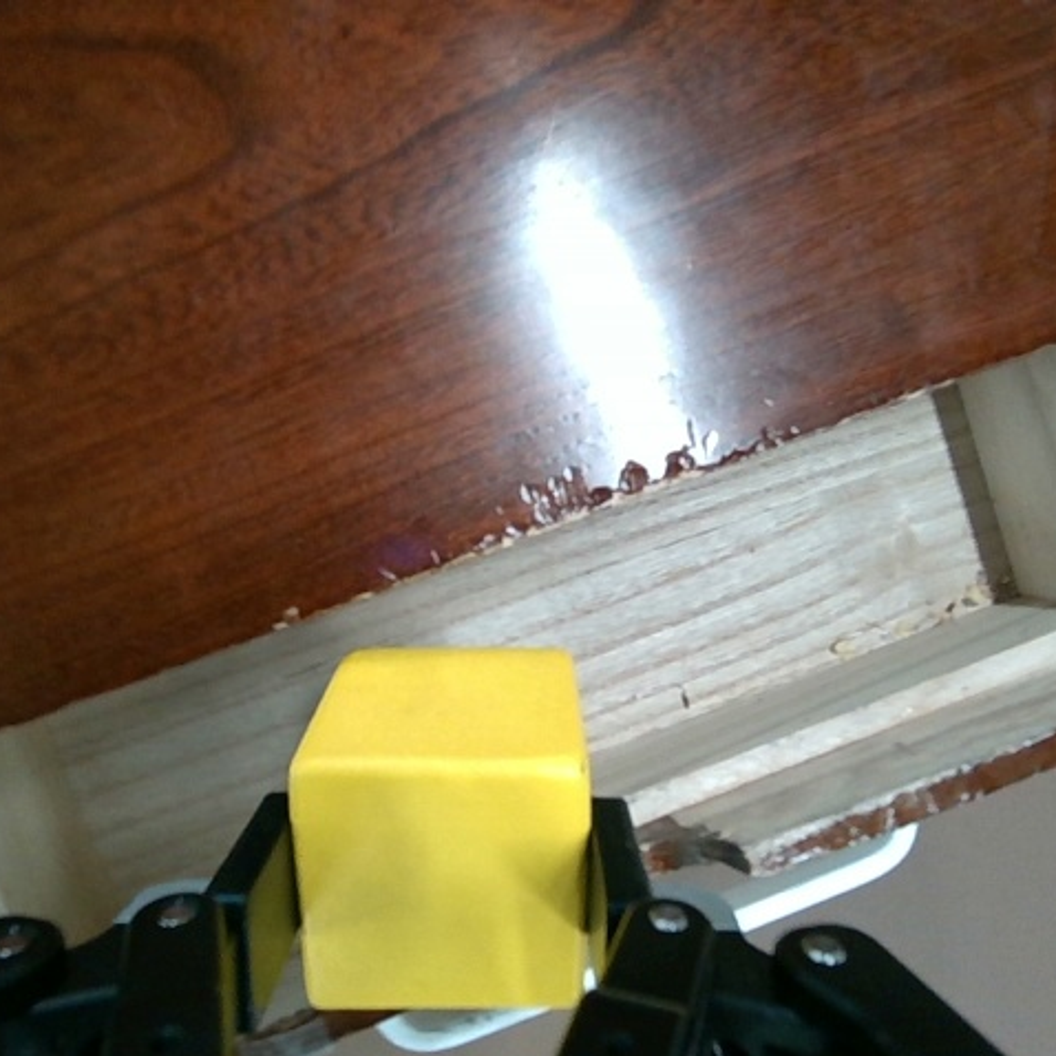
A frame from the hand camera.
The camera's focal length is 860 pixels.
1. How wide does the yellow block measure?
1.9 inches
